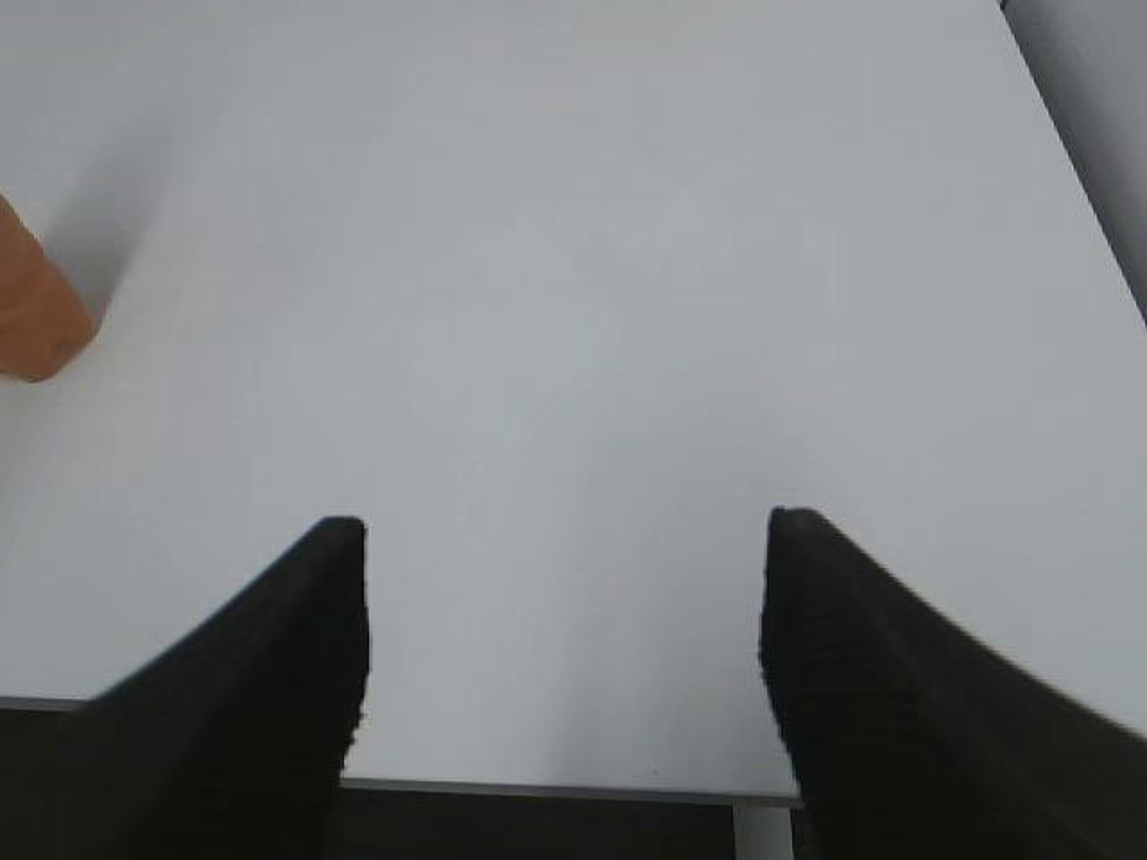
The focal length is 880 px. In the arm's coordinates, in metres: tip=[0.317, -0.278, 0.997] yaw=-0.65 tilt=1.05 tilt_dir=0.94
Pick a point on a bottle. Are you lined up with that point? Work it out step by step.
Bottle: pixel (33, 314)
Where the gripper would land if lowered straight down: below the image
Error right in the image ≈ -0.260 m
Error up in the image ≈ 0.237 m
Image right, in the arm's axes = (cos(yaw), sin(yaw)) = (cos(-0.65), sin(-0.65)) = (0.796, -0.605)
Image up, in the arm's axes = (-sin(yaw), cos(yaw)) = (0.605, 0.796)
Move = error right × image right + error up × image up = -0.260 × (0.796, -0.605) + 0.237 × (0.605, 0.796) = (-0.064, 0.346) m
Goal = tip + move = (0.317, -0.278) + (-0.064, 0.346) = (0.253, 0.068) m
Length of the move = √((-0.064)² + 0.346²) = 0.352 m
Lined up (within 0.02 m)? 0.352 ≥ 0.02, so no
